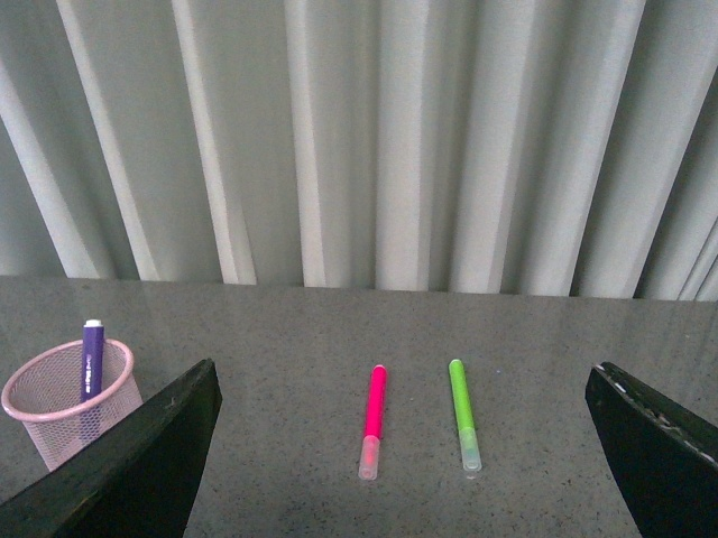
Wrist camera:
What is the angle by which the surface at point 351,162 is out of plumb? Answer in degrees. 2
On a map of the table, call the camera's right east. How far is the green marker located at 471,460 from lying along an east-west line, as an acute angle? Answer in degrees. 86
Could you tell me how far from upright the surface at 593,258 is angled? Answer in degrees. 2
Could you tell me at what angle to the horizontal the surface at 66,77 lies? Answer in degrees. 90
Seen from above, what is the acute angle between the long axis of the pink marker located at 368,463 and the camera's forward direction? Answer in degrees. 7
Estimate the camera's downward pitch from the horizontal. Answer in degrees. 28
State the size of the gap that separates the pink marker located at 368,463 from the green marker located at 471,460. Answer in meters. 0.067
